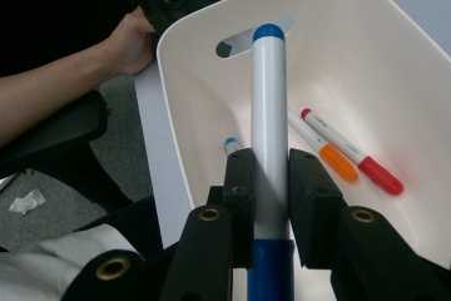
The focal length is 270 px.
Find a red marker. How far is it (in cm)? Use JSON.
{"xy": [376, 172], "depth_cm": 27.6}
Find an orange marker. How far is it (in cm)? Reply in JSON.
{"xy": [332, 157], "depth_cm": 29.0}
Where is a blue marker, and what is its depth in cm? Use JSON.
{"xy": [271, 272], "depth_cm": 8.9}
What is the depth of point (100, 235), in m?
0.411
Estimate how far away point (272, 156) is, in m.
0.104
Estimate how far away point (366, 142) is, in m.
0.301
